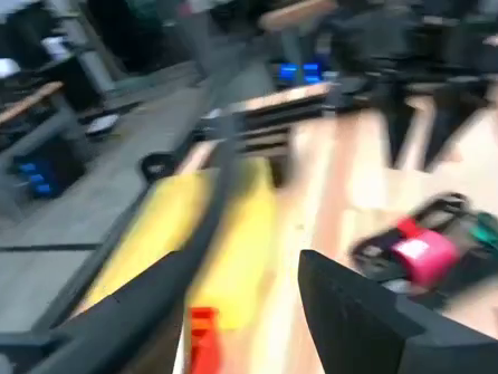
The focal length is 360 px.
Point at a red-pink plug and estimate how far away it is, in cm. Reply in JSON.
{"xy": [427, 251], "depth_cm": 33.3}
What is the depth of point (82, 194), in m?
3.21
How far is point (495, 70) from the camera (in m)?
0.27
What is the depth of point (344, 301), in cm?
7.6
